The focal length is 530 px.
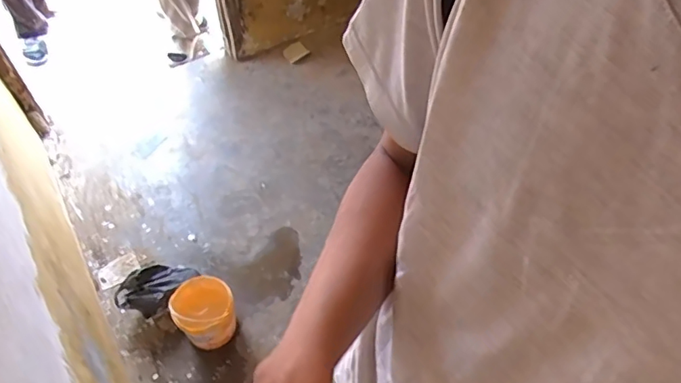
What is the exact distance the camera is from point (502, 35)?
24.9 cm

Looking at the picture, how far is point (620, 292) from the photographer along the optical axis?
235 mm

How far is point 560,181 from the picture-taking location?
9.39 inches

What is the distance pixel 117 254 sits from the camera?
1566mm

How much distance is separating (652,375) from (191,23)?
2159 millimetres

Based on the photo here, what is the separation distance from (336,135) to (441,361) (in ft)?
4.77

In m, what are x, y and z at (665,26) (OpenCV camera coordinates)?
(0.109, -0.055, 0.180)

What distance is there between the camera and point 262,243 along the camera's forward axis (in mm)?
1619

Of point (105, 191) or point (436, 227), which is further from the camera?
point (105, 191)

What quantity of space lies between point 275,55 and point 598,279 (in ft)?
6.52

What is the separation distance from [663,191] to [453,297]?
0.518 ft

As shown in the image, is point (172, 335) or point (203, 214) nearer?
point (172, 335)

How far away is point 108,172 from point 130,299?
1.669 ft

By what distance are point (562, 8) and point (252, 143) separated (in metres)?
1.65

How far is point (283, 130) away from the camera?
174.8 cm

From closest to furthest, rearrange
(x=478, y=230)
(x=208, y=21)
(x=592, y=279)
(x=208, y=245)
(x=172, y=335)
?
(x=592, y=279), (x=478, y=230), (x=172, y=335), (x=208, y=245), (x=208, y=21)

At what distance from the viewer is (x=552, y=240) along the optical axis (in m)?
0.26

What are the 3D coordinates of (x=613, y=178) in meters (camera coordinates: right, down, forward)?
(0.111, -0.005, 0.217)

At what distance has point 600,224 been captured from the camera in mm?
231

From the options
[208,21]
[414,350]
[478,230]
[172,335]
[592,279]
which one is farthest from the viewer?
[208,21]

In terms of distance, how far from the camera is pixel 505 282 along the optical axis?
11.54 inches

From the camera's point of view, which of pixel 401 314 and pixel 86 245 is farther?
pixel 86 245

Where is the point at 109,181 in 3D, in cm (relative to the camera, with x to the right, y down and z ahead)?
(-71.5, -3.2, 165.3)
